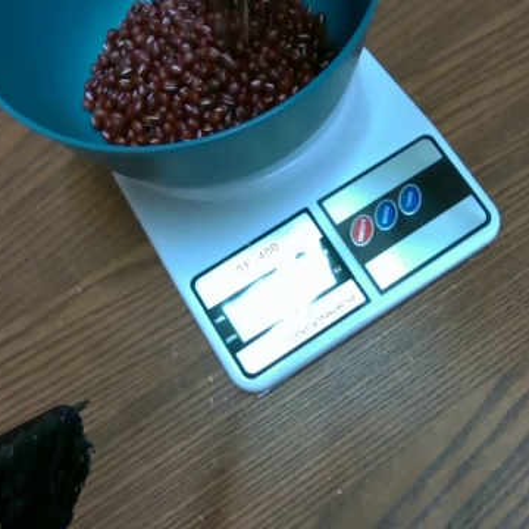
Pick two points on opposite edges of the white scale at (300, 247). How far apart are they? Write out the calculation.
Physical span ≈ 15.2 cm
Opposite edges: (179, 289), (439, 135)
Apparent span = √((439 − 179)² + (289 − 135)²) = 302 px
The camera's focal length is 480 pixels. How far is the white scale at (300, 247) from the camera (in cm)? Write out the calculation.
Distance from the camera = focal length × physical span / apparent span = 480 × 15.2 / 302 = 24.2 cm
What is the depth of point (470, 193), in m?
0.24
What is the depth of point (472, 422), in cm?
22.0
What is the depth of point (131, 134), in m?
0.22
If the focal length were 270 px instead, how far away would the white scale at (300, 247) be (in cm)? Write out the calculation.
Distance from the camera = focal length × physical span / apparent span = 270 × 15.2 / 302 = 13.6 cm
